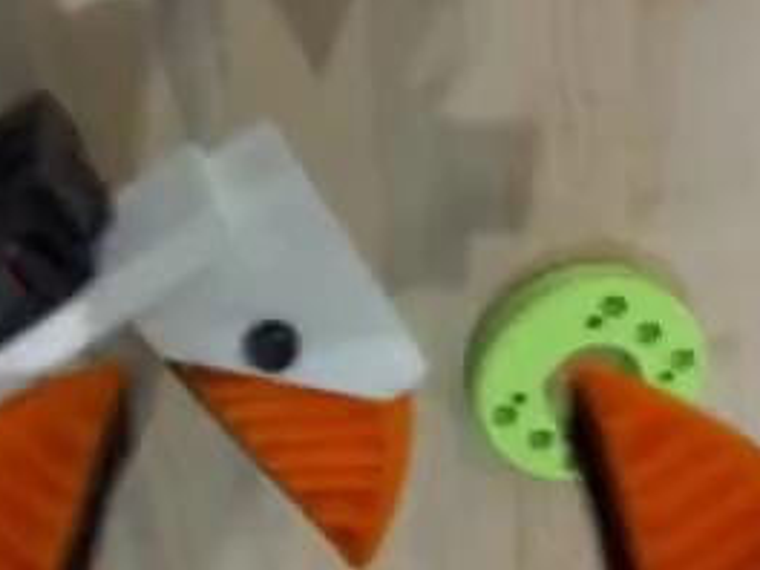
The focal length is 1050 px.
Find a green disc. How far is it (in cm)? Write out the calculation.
Pixel: (585, 312)
Endpoints: (480, 422), (678, 300)
Size in pixels = √((678 - 480)² + (422 - 300)²) = 233 px
True size ≈ 8.5 cm
Distance from the camera = focal length · true size / size in pixels = 1050 · 8.5 / 233 = 38.3 cm
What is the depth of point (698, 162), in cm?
37.7
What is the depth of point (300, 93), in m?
0.35
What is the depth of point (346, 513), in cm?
22.6
